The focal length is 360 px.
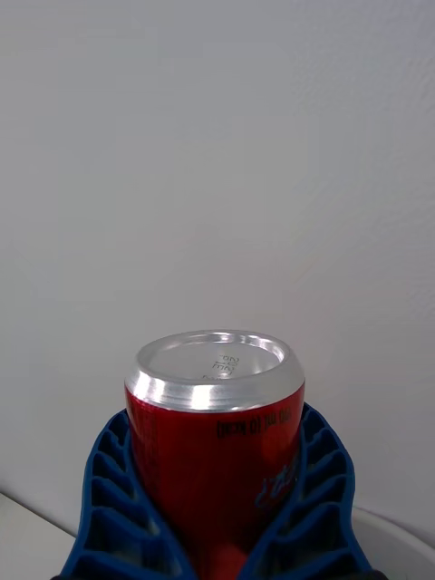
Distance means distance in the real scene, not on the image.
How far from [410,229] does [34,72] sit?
0.234 metres

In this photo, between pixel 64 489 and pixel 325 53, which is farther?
pixel 64 489

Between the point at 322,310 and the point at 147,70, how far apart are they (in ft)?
0.509

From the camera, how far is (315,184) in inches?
6.52

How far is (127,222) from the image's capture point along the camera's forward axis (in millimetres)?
226

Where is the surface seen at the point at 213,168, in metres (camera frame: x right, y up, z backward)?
(-0.001, 0.064, -0.186)

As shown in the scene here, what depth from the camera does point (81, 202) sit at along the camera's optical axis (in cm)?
23.8

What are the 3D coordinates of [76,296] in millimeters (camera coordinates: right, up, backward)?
(-109, -5, -277)

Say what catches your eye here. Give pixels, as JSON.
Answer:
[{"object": "red can", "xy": [217, 434]}]

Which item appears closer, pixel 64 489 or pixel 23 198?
pixel 23 198

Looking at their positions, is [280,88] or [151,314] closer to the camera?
[280,88]

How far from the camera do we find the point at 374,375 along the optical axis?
18.8 centimetres

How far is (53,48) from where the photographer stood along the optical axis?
0.676ft

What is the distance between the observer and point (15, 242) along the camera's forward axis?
0.943 ft

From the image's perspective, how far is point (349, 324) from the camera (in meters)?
0.183

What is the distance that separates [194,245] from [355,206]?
9.1cm

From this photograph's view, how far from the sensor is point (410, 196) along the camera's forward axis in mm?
150
